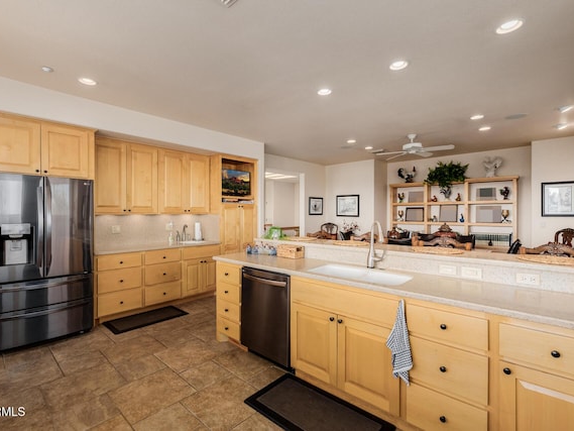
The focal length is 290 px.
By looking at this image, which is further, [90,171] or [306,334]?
[90,171]

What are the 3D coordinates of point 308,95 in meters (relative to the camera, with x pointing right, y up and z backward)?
(0.23, 1.34, -3.25)

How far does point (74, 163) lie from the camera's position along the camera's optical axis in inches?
127

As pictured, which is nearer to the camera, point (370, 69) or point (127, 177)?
point (370, 69)

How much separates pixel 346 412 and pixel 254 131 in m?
3.91

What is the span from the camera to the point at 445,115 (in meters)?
3.97

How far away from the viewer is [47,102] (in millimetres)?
2998

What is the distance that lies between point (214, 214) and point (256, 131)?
5.27 feet

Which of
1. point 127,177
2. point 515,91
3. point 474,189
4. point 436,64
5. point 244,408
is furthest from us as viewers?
point 474,189

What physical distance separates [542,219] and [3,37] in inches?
298

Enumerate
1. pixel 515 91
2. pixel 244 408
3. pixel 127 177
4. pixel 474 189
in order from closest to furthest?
pixel 244 408 < pixel 515 91 < pixel 127 177 < pixel 474 189

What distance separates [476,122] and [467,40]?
249cm

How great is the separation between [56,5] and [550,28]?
3308 millimetres

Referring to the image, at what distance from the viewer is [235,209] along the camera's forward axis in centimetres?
515

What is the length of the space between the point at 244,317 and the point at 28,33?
9.48 feet

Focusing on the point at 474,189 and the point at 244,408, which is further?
the point at 474,189

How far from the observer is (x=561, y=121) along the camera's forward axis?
4.24 meters

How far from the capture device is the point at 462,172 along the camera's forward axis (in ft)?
20.5

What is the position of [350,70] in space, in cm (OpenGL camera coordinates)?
(57, 133, -267)

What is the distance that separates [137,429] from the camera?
1.89 metres

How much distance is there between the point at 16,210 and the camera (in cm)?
280

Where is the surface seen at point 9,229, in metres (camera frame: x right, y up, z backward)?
(-2.76, -0.14, -2.76)

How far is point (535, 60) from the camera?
99.2 inches
